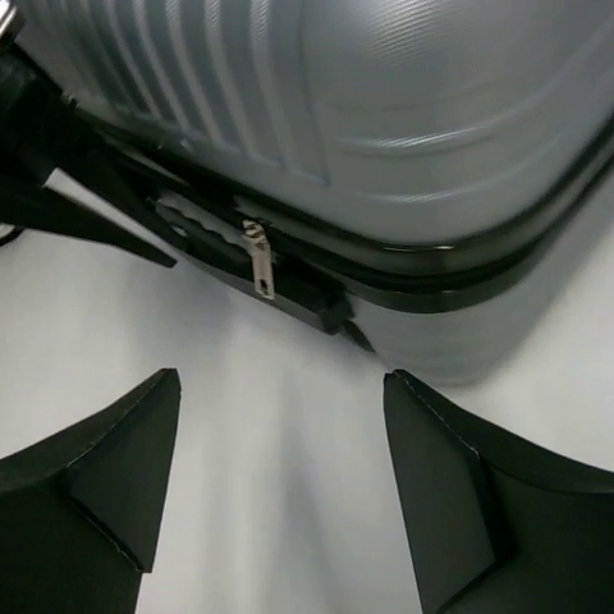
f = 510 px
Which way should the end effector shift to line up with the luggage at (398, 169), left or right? Right.
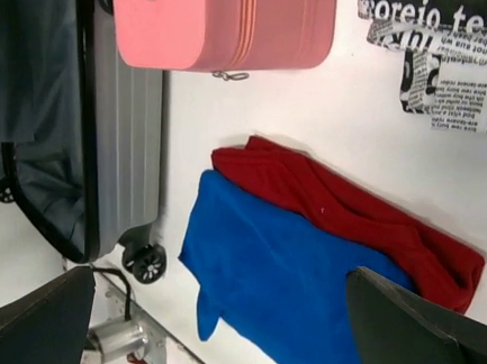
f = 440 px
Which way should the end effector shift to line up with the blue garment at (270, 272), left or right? Right.
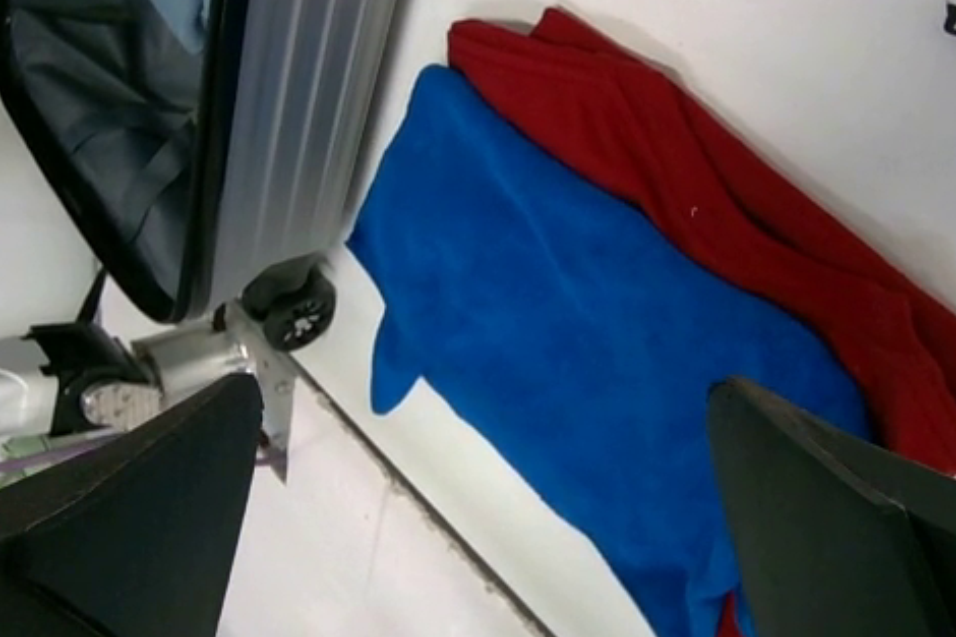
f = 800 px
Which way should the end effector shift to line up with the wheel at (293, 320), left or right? Left.
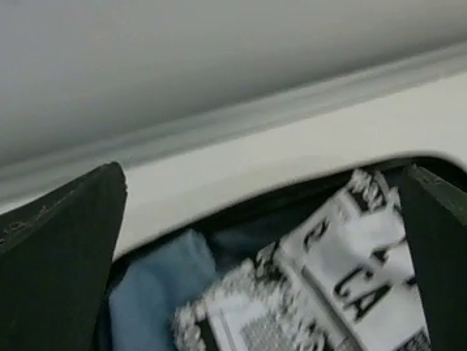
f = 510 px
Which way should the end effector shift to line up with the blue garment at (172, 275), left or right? Left.
